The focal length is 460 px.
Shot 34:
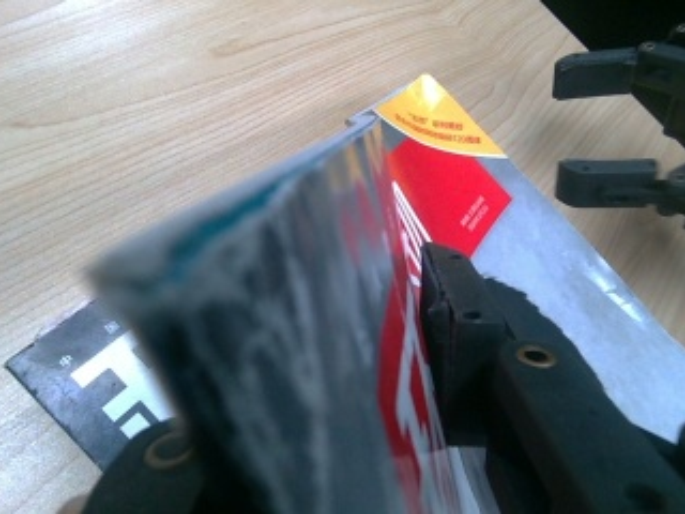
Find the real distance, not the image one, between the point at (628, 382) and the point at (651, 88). approximately 15.5 centimeters
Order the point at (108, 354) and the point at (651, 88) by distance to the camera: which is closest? the point at (108, 354)
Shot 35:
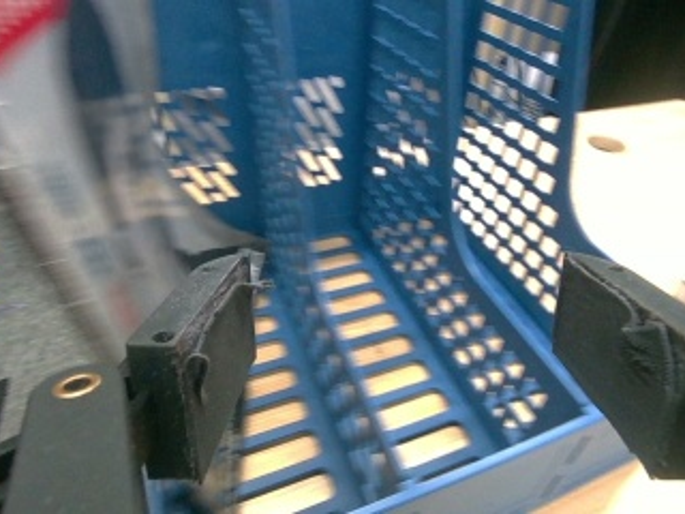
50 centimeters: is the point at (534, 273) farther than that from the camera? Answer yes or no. no
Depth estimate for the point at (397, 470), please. approximately 17.6 centimeters
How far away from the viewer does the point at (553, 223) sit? approximately 29.5 centimeters
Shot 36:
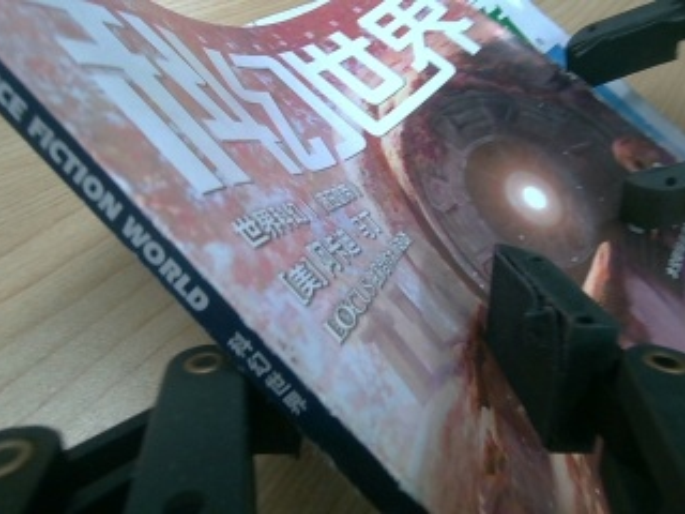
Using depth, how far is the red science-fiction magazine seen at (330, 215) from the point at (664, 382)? approximately 6.1 centimeters
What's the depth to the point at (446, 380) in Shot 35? approximately 29.1 centimeters
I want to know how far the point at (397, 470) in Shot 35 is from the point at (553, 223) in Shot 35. approximately 19.5 centimeters
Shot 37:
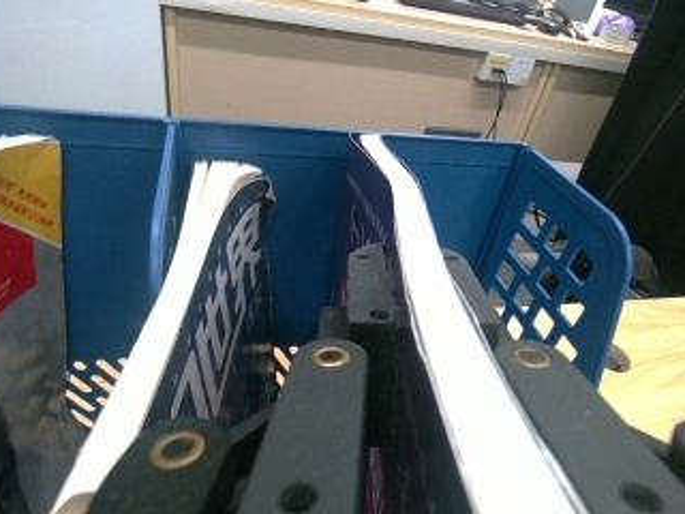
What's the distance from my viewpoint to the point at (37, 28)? approximately 111.9 centimeters
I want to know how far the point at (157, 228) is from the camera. approximately 10.9 centimeters
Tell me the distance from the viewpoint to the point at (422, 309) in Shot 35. approximately 31.2 centimeters
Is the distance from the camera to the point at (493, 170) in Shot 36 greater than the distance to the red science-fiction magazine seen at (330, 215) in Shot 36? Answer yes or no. yes
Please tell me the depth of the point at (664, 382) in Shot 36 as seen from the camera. approximately 6.0 centimeters
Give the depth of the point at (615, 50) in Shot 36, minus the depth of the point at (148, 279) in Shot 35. -5.0 centimeters
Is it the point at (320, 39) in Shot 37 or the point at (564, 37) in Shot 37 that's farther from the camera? the point at (564, 37) in Shot 37
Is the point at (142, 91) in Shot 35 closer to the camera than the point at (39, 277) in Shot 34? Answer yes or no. no
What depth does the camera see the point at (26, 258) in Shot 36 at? approximately 12.2 centimeters
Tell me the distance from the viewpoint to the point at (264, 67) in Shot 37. approximately 130.8 centimeters
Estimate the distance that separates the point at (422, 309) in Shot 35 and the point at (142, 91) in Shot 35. approximately 21.8 centimeters
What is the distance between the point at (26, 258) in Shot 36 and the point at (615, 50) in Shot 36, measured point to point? approximately 20.4 centimeters
